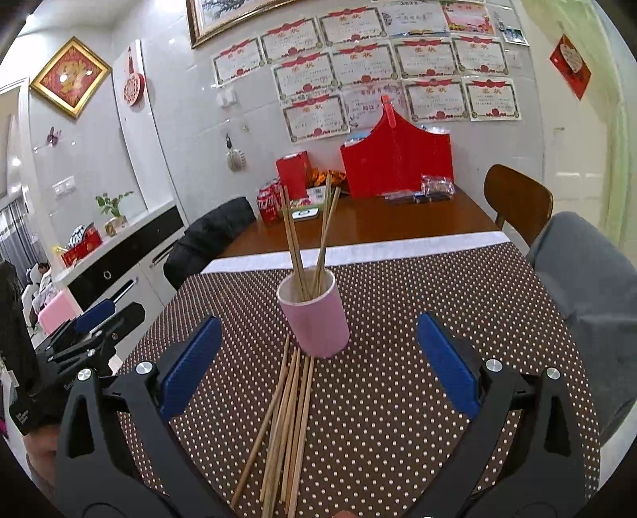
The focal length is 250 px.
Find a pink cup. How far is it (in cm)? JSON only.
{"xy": [319, 326], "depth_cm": 30.2}
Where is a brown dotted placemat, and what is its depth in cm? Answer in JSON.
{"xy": [383, 425], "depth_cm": 21.7}
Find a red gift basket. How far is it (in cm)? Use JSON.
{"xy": [390, 160], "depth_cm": 80.6}
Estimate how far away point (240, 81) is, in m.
0.934
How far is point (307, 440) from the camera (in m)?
0.220
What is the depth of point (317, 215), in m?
0.834
